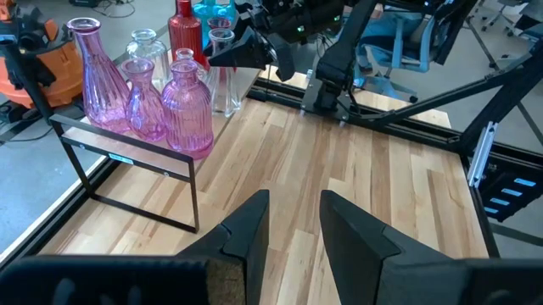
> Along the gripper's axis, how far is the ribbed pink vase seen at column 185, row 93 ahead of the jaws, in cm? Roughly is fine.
23 cm
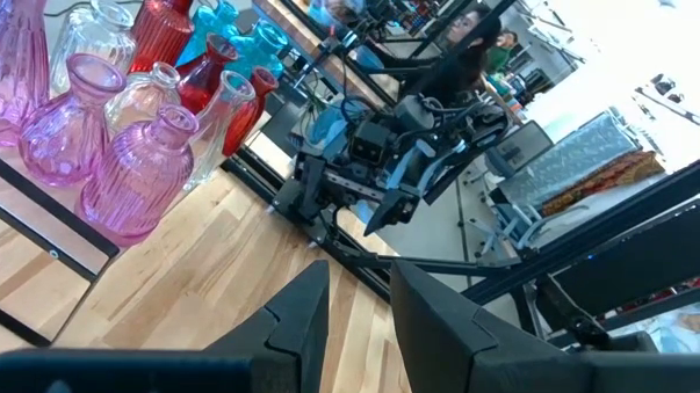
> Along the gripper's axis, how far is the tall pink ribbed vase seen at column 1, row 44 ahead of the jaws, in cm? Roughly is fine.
18 cm
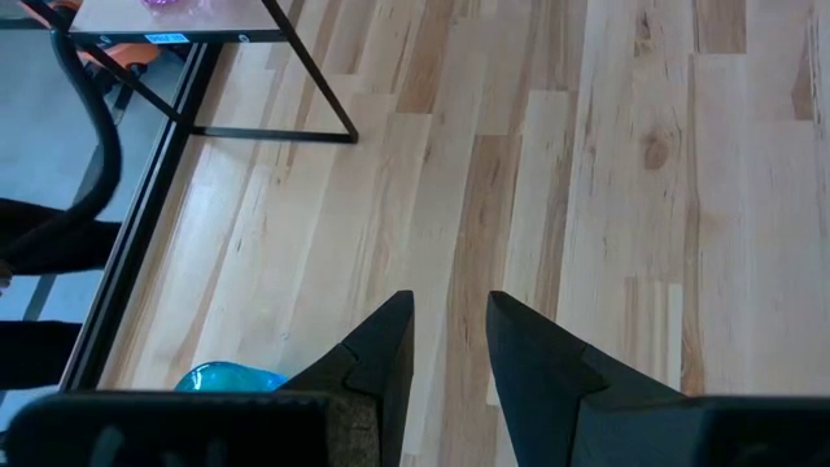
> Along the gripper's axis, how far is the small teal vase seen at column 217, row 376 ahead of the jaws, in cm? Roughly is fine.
14 cm
